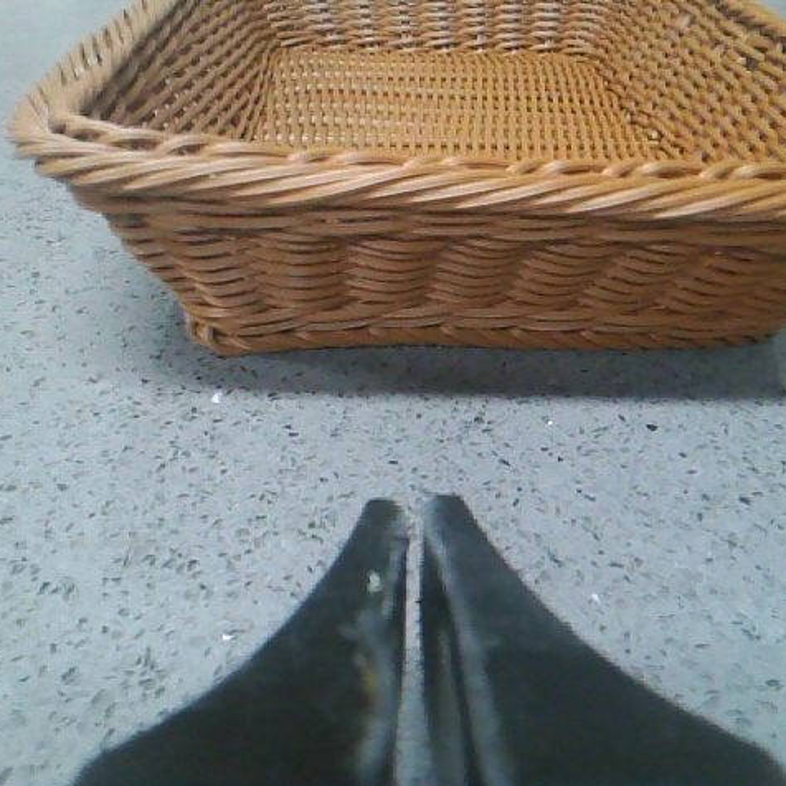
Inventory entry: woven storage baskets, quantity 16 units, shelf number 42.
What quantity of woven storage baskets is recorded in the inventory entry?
The recorded quantity is 16 units.

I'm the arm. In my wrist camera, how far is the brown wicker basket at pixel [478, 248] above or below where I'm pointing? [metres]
Up by 0.030 m.

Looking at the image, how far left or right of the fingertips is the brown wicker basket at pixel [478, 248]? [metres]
Right by 0.017 m.

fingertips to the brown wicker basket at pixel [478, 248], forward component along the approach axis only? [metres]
About 0.090 m.

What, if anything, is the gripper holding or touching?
The gripper is not holding or touching any object.

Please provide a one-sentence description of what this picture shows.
The picture shows an empty, woven brown basket resting on a speckled light grey surface, with the dark jaws of a gripper in the foreground.

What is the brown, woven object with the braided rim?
It is a wicker basket.

